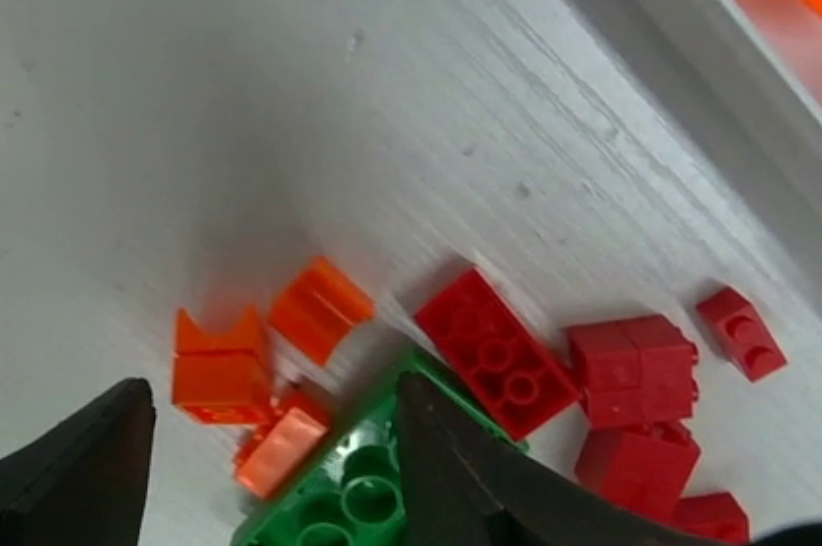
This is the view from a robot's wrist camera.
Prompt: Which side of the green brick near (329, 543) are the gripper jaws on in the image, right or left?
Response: left

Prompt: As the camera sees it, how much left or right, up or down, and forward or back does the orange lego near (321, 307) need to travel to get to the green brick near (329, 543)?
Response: 0.2 cm right / 5.4 cm down / 1.6 cm forward

